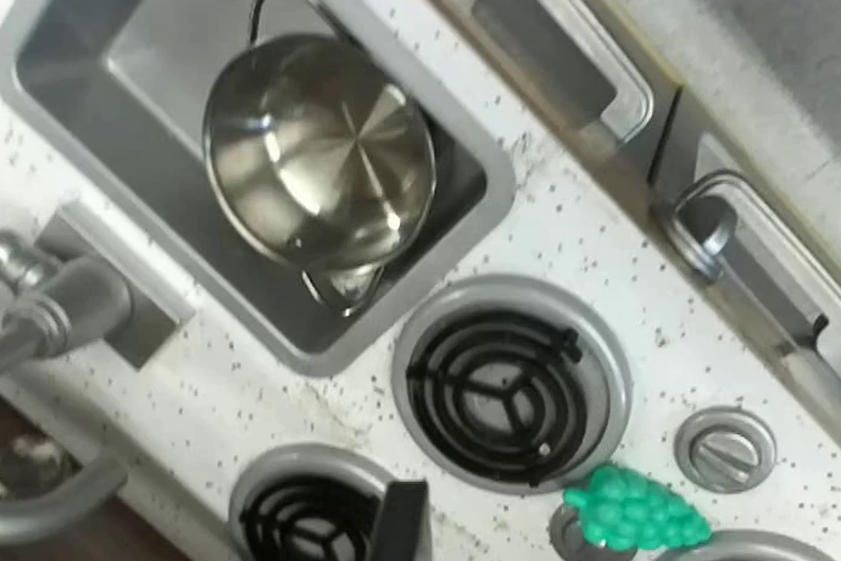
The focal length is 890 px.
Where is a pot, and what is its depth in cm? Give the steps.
Position in the image: (318, 148)
Edge pixels: (220, 75), (415, 239)
Apparent size = sqrt((415 - 220)^2 + (239 - 75)^2) = 255 px
Real size: about 12.7 cm
Depth = focal length * real size / apparent size = 890 * 12.7 / 255 = 44.3 cm
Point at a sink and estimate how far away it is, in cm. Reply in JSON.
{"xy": [141, 38], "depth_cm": 51.8}
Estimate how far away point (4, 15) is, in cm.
46.7
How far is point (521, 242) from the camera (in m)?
0.47
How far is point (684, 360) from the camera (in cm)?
47.7
